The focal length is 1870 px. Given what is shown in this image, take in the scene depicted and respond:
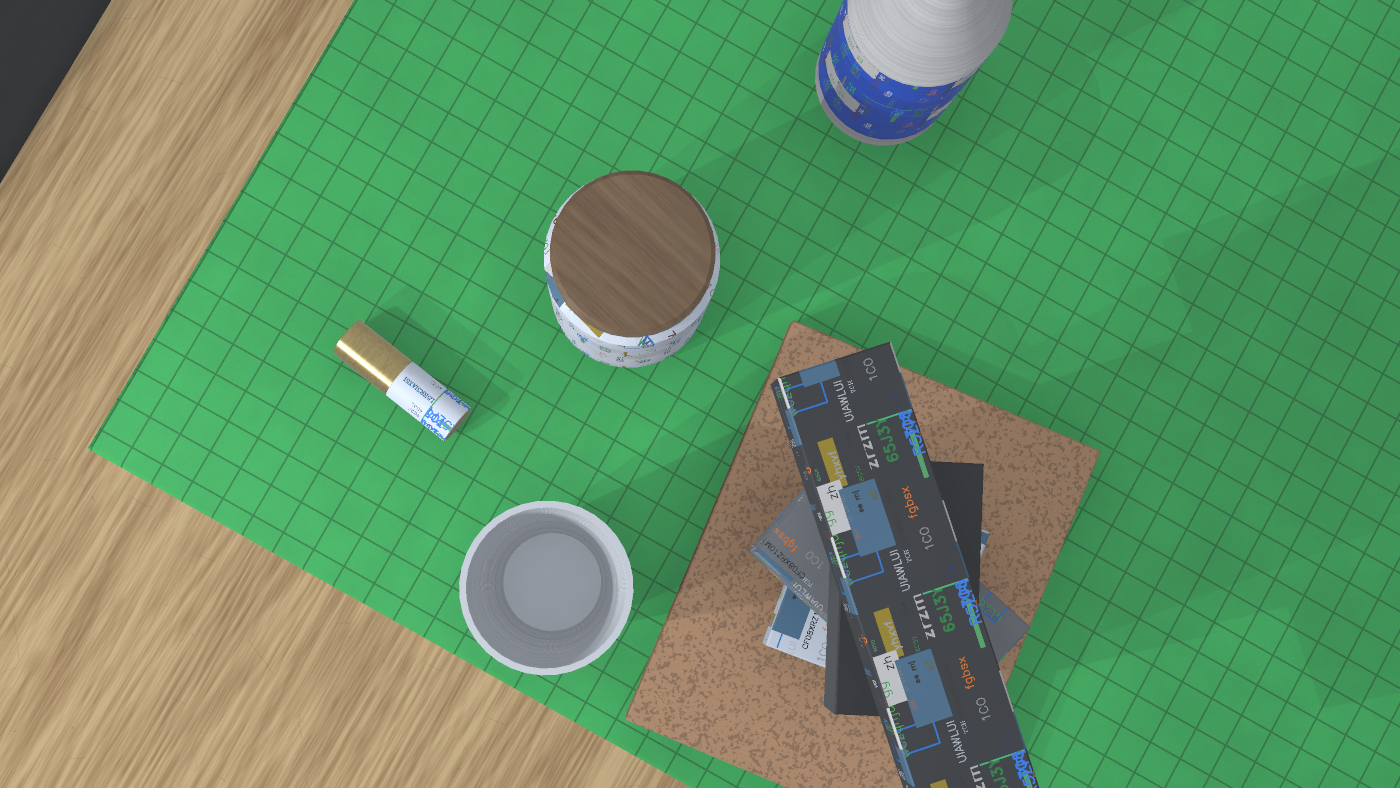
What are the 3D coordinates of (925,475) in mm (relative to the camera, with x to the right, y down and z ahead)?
(92, 33, 766)

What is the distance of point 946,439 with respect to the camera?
0.92m

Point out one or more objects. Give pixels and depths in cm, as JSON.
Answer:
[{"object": "jar", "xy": [631, 267], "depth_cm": 80.3}, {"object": "battery", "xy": [401, 380], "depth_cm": 90.9}]

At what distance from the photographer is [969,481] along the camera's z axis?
80.5 centimetres

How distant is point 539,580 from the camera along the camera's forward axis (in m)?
0.92

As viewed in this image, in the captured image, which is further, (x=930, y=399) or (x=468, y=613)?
(x=930, y=399)

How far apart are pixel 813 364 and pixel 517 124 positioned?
19.2 centimetres

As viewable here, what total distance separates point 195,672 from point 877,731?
2.632ft

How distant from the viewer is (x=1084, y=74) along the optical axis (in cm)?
95.9

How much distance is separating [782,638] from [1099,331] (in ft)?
0.75

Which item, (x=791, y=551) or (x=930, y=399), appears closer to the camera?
(x=791, y=551)

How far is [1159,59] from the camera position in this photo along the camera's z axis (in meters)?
0.96

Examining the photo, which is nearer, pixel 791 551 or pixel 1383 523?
pixel 791 551

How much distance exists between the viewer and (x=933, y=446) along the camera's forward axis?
3.017ft

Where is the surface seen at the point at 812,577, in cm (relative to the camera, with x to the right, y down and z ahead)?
(5.0, 8.2, 83.8)

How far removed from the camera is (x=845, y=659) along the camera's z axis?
0.80 m

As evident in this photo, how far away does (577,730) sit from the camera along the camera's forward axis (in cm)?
154.5

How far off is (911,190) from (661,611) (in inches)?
9.72
